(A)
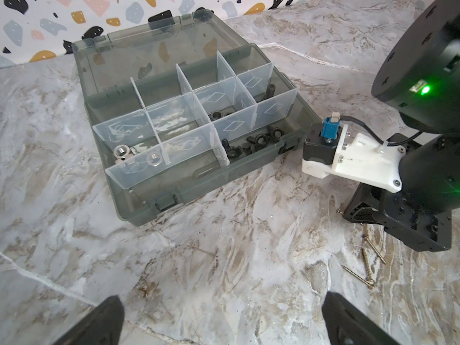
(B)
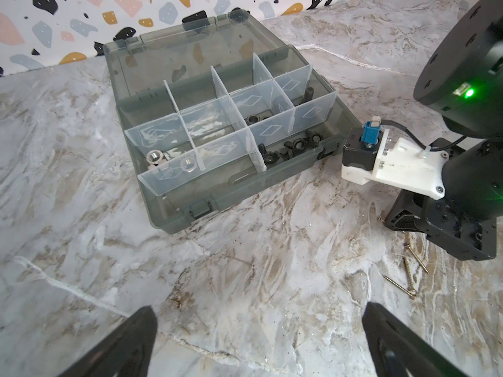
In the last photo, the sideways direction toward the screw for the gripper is right.
